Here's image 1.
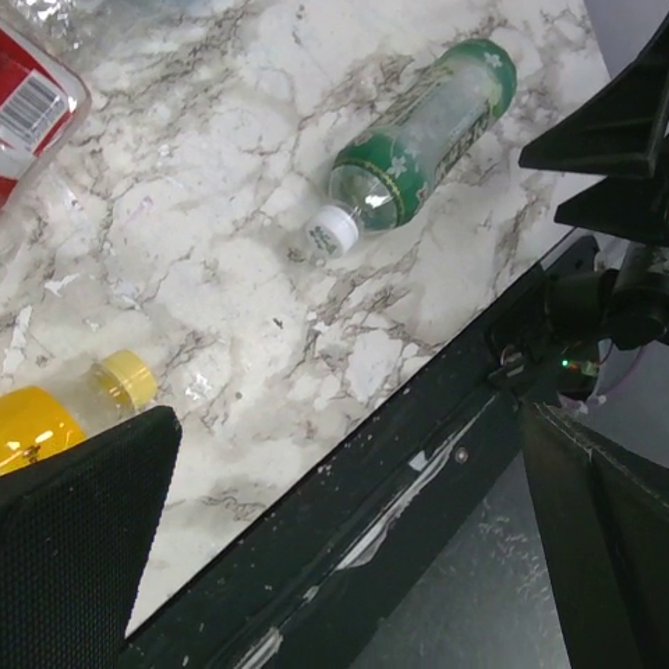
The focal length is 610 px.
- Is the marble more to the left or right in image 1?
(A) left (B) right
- A
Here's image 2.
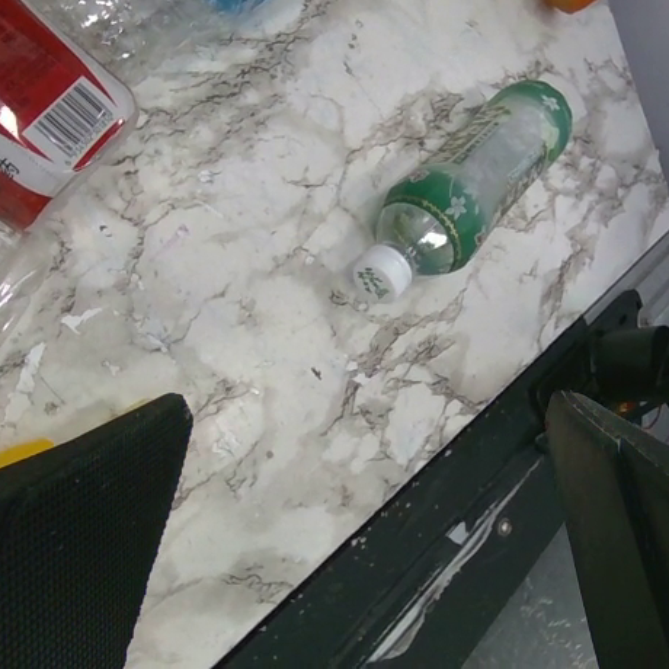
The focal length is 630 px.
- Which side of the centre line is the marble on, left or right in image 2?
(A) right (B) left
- B
